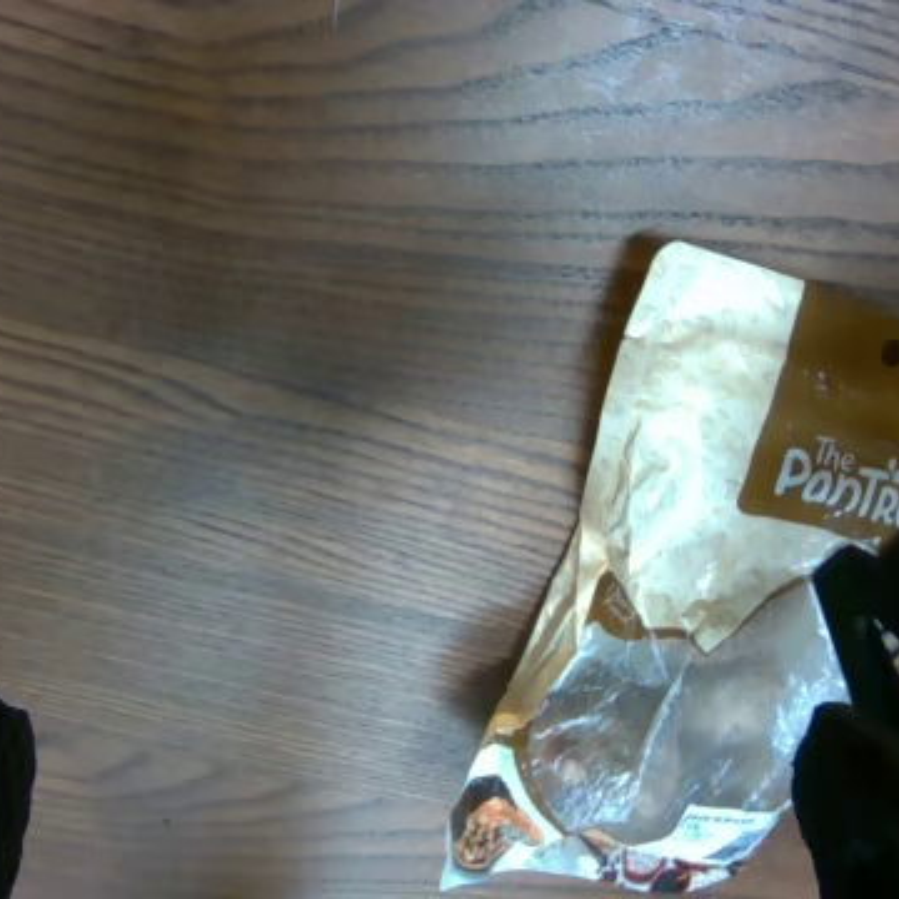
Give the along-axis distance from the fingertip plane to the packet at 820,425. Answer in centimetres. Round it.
14
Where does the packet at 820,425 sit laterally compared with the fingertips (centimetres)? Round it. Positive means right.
12
